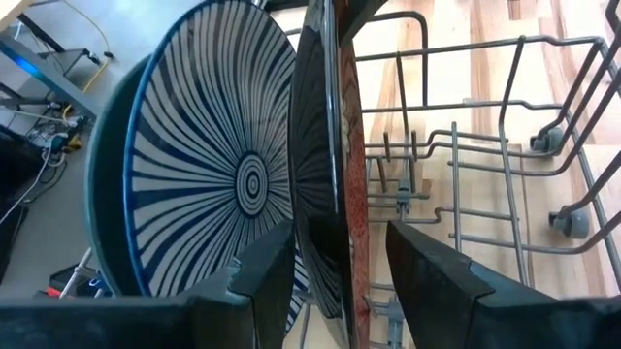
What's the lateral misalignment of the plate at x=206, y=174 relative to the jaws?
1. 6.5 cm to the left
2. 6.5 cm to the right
1.

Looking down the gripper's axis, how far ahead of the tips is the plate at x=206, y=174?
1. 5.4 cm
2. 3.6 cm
1.

